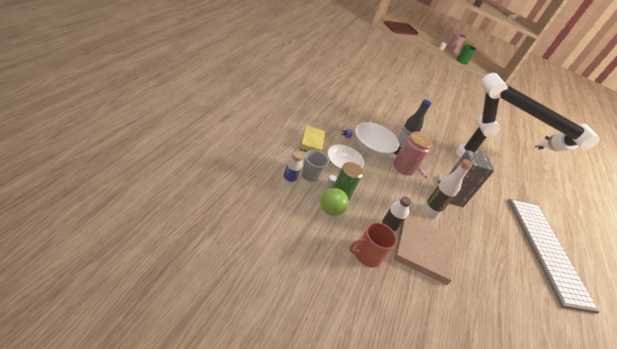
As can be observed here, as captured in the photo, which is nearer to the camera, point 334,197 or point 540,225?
point 334,197

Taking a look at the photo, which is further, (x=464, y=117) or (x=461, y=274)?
(x=464, y=117)

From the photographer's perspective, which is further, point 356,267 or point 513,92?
point 513,92

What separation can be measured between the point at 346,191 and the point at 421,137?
0.373 meters

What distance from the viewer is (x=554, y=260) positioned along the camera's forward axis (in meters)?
1.278

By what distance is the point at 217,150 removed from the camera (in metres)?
1.218

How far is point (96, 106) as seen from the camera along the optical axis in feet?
3.952

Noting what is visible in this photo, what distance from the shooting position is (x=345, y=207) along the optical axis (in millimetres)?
1127

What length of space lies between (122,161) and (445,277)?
0.948 metres

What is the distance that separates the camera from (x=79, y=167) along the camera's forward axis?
1.024 metres

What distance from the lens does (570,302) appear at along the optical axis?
3.820 ft

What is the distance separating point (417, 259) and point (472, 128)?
95.8 centimetres

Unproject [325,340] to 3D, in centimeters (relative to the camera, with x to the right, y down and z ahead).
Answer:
(3.8, 37.4, 88.0)

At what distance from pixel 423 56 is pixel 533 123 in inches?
27.46

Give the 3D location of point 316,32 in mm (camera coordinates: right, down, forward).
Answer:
(45, -758, 2083)

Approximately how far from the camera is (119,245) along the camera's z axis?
0.902 metres

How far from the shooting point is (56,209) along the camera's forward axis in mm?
920
